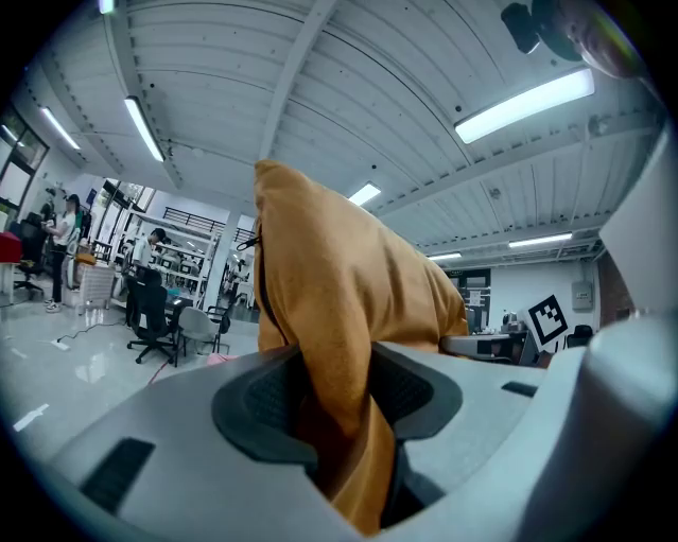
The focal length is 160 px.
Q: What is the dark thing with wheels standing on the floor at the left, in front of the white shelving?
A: It is a black office chair.
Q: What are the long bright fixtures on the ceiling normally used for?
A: They are used to light up the room.
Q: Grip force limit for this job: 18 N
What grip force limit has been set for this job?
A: 18 N
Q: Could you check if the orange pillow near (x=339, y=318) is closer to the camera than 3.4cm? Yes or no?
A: No
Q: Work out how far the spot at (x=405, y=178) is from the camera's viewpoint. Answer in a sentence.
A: Its depth is about 189cm.
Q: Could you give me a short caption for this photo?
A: A gripper holds a soft item up in a bright, busy workshop with white ceiling lights.
